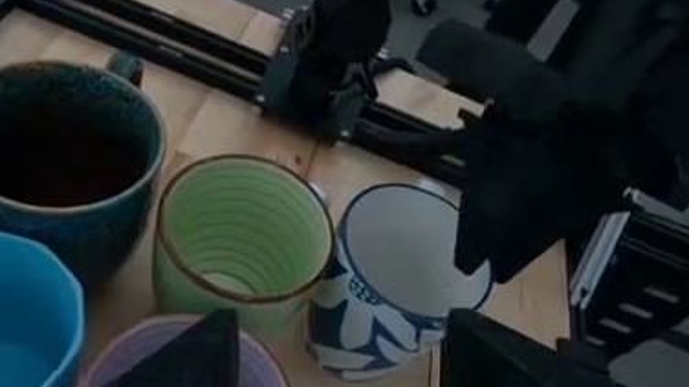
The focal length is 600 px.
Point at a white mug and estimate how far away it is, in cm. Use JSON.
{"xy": [385, 233], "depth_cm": 32.8}
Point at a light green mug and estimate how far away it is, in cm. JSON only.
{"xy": [246, 228], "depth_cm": 33.5}
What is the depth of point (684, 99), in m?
0.241
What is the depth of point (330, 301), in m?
0.314
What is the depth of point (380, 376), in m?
0.356
